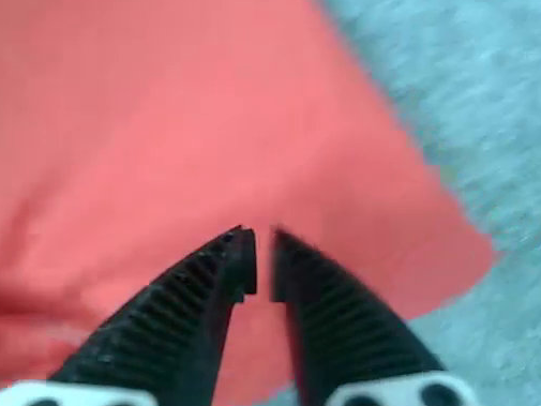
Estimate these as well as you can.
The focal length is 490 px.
Query: How far apart are point (80, 5) and point (319, 388) in real space, point to point? Reply in plain English.
Result: The straight-line distance between point (80, 5) and point (319, 388) is 5.1 inches.
Query: i need the depth for point (482, 210)
Reply in plain English.
Result: Point (482, 210) is at a depth of 7.2 inches.
Query: Checking: how far is point (196, 104) from my camera right now? Reply in plain English.
Result: From where the picture was taken, point (196, 104) is about 6.3 inches away.
Query: Where along the depth axis is point (253, 134), counting from the camera? Reply in plain English.
Result: Looking through the camera, point (253, 134) is about 6.5 inches away.
Query: Find the distance between point (239, 153) and the camera. Reply in plain English.
Result: Measured from the camera, point (239, 153) is 6.6 inches away.
